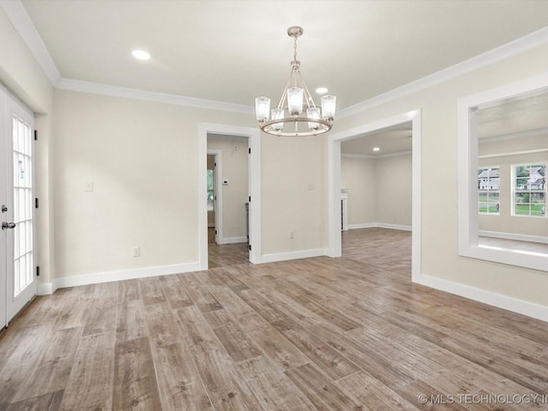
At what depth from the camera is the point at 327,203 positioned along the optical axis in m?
5.32

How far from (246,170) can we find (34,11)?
5258 mm

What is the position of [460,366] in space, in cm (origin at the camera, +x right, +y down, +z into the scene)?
(121, 104, 186)

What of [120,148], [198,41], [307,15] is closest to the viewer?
[307,15]

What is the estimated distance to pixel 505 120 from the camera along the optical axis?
5324 millimetres

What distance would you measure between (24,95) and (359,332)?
3.64m

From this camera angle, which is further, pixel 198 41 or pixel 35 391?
pixel 198 41

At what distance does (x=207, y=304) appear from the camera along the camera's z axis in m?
3.06

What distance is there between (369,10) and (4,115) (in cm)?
306

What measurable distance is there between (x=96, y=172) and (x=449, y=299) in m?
4.42

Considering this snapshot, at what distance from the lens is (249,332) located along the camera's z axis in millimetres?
2415

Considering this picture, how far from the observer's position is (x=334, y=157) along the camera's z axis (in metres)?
5.20

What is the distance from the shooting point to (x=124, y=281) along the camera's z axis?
392cm

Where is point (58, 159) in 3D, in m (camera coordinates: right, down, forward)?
(-2.60, -0.56, 3.68)

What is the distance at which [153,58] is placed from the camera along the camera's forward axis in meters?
3.06

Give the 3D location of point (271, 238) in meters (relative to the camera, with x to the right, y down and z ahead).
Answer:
(-0.04, 0.55, 4.96)

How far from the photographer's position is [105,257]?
154 inches

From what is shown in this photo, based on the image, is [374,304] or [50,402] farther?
[374,304]

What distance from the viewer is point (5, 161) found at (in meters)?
2.56

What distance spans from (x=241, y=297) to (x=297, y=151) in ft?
9.36

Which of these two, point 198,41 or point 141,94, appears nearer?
point 198,41

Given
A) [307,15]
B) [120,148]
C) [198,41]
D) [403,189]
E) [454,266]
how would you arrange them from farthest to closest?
1. [403,189]
2. [120,148]
3. [454,266]
4. [198,41]
5. [307,15]

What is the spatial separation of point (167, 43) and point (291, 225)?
3276 mm
